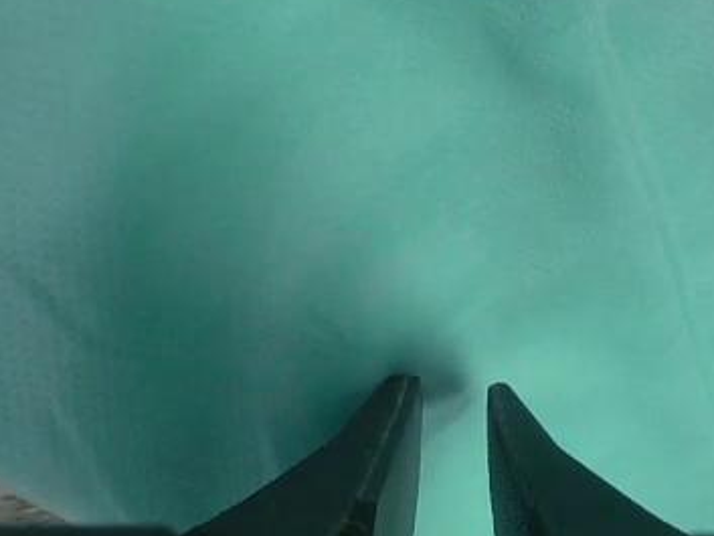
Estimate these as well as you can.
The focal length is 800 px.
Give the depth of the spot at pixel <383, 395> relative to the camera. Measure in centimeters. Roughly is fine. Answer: 13cm
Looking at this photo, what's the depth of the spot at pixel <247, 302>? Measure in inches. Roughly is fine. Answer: 5in
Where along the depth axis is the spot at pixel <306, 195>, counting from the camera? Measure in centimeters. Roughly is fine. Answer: 12cm
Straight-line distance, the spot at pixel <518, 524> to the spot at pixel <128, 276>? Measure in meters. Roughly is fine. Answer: 0.06m
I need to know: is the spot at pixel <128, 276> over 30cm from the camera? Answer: No
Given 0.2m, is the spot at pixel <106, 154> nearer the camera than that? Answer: Yes
